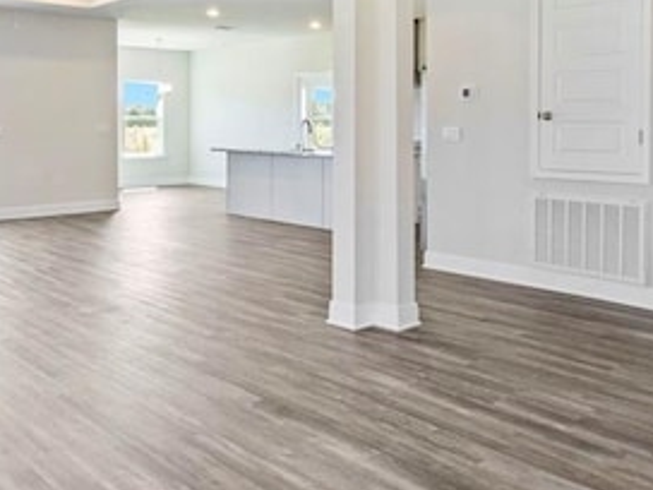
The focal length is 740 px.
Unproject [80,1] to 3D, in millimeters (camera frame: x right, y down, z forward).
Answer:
(-3008, -2968, 8447)

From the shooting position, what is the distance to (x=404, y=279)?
4640mm

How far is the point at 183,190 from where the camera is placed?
13006mm

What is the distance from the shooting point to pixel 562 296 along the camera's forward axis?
18.4 ft

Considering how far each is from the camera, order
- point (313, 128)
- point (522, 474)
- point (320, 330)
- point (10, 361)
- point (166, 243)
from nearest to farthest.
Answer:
1. point (522, 474)
2. point (10, 361)
3. point (320, 330)
4. point (166, 243)
5. point (313, 128)

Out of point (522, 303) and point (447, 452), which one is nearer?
point (447, 452)

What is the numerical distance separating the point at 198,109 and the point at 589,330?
1087 cm

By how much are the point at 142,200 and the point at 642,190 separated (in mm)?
7983

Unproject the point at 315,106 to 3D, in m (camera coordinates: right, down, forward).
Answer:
(-0.21, -2.38, 12.49)

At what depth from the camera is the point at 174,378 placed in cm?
366

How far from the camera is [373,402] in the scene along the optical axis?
347 centimetres

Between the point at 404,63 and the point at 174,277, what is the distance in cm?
259

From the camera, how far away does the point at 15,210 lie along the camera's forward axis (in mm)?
9178

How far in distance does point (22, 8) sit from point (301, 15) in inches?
142

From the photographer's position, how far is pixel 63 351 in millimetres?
3986

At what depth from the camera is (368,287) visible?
4642mm

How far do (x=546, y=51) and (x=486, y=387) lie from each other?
2913 millimetres

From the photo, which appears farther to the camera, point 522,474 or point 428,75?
point 428,75

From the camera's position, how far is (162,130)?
1408 cm

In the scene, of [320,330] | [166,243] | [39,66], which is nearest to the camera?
[320,330]

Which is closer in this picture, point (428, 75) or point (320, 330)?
point (320, 330)

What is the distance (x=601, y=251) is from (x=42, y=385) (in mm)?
3857

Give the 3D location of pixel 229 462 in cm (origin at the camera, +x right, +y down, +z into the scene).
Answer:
(-37, 78, 284)
